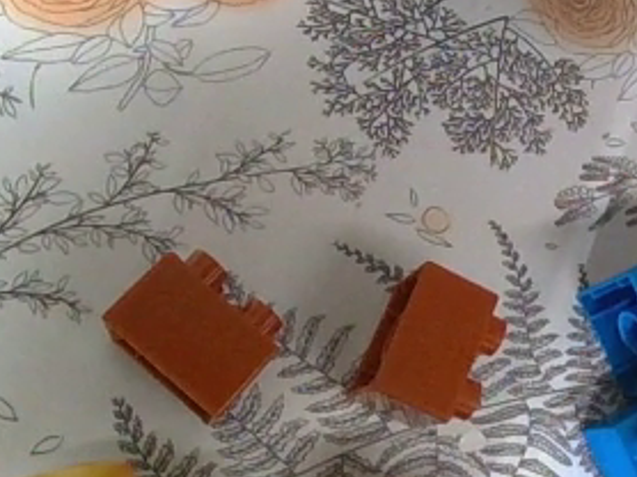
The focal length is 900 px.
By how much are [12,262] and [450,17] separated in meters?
0.132

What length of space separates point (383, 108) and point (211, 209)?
5.4 cm

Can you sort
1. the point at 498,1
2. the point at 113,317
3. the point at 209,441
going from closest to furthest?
the point at 113,317 → the point at 209,441 → the point at 498,1

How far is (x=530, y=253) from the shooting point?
242 millimetres

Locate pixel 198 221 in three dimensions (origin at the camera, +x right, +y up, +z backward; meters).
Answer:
(-0.029, 0.005, -0.232)

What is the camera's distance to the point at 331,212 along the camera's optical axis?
9.33 inches

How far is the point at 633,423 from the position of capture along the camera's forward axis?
8.44 inches

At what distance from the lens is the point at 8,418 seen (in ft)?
0.707

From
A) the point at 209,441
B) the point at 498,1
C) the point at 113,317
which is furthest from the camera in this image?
the point at 498,1

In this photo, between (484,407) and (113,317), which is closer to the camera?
(113,317)

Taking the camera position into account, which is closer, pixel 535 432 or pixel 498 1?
pixel 535 432

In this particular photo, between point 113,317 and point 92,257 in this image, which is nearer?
point 113,317

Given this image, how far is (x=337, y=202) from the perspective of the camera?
0.781 ft

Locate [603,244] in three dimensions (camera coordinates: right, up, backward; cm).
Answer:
(8.1, -0.2, -24.6)

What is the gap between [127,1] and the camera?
24.2 centimetres

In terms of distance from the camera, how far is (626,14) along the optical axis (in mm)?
266

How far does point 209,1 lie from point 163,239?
2.62 inches

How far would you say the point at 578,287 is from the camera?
0.794 ft

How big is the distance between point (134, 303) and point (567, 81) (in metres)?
0.141

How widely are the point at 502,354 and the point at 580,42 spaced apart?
9.9cm

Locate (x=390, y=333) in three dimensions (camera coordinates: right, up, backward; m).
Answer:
(0.017, -0.022, -0.206)

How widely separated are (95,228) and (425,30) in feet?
0.341

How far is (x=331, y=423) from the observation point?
224 mm
